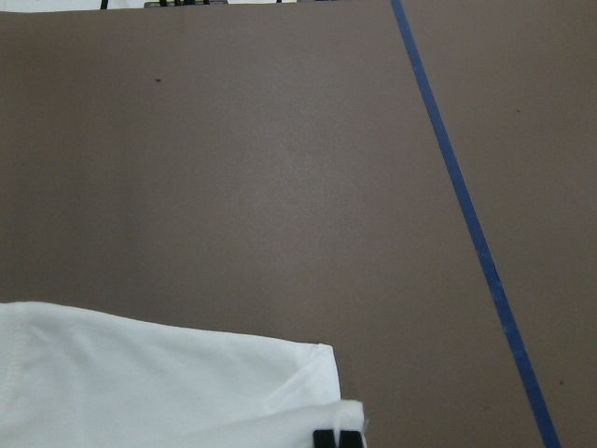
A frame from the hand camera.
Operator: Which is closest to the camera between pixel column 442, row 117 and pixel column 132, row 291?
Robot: pixel column 132, row 291
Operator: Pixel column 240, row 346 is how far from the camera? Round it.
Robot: 26 centimeters
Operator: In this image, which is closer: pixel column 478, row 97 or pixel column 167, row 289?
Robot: pixel column 167, row 289
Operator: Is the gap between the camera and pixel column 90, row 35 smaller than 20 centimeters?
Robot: no
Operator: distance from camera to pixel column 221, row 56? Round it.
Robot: 35 centimeters
